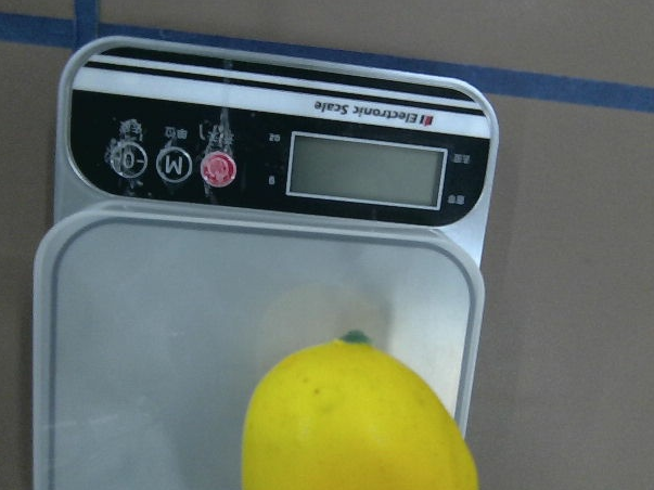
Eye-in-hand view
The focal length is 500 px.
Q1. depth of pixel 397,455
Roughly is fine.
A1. 130 millimetres

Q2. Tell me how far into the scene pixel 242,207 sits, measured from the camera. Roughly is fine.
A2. 171 millimetres

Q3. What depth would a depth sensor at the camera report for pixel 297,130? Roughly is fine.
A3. 170 millimetres

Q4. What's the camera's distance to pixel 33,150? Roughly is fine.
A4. 184 millimetres

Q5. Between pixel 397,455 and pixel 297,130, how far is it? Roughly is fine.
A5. 105 millimetres

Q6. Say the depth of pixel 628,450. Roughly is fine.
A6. 225 millimetres

